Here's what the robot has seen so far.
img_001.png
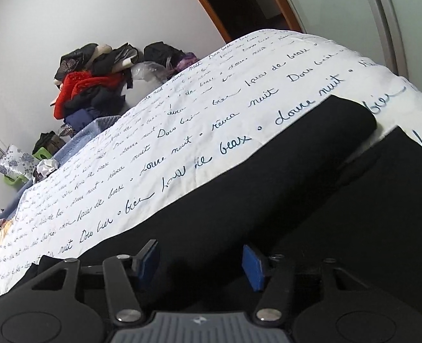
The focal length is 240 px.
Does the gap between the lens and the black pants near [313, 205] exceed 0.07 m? Yes
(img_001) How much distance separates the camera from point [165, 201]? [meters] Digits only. 0.267
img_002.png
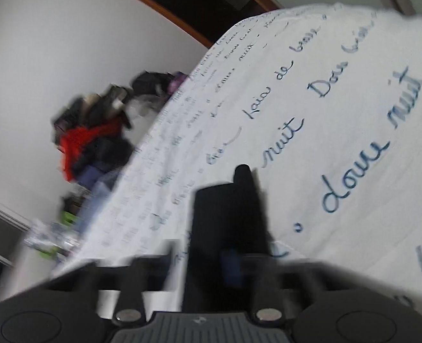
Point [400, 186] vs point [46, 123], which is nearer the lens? point [400, 186]
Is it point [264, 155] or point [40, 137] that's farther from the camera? point [40, 137]
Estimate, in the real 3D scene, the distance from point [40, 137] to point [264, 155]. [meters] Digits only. 2.892
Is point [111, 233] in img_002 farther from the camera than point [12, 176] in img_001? No
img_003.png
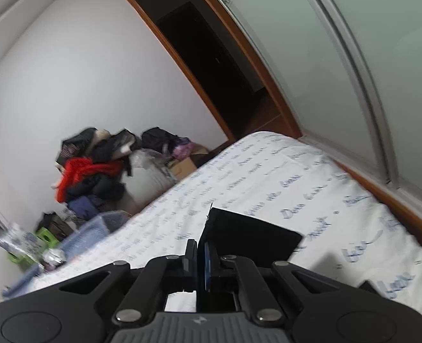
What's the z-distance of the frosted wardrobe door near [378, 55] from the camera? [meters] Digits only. 0.440
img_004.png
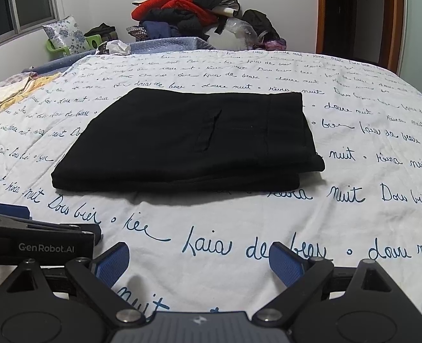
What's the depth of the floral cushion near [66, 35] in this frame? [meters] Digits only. 1.881
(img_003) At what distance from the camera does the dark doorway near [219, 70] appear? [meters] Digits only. 3.375
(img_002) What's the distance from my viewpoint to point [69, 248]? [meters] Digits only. 1.032
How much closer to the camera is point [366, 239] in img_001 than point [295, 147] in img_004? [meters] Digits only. 0.099
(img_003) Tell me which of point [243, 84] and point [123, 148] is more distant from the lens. point [243, 84]
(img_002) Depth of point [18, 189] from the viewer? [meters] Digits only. 2.486
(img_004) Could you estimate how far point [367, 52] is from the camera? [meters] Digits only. 2.563
